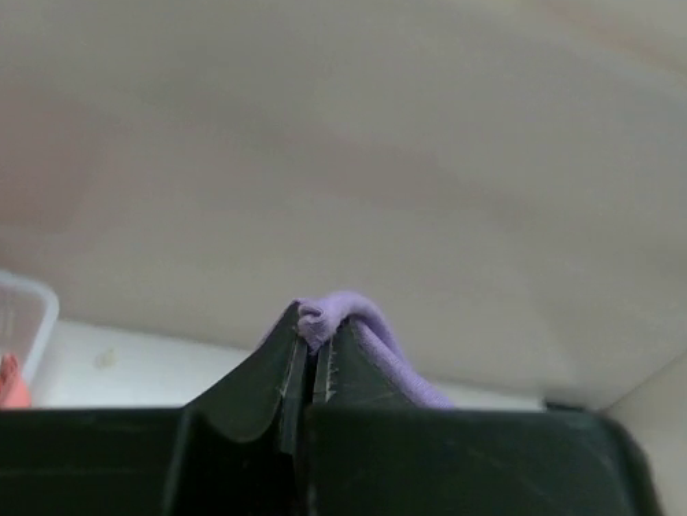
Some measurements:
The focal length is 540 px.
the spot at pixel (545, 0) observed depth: 0.489 m
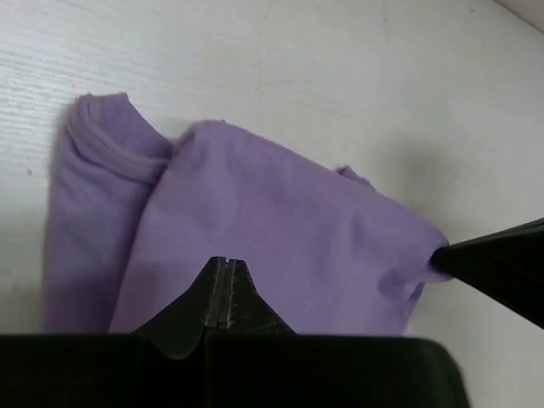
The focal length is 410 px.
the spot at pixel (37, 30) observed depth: 0.177 m
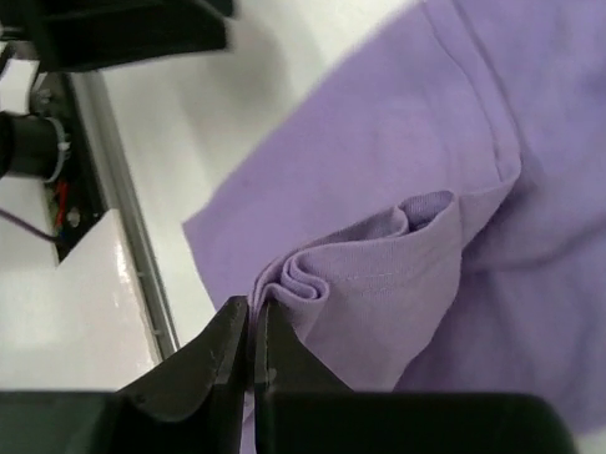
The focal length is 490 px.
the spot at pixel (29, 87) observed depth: 0.548 m
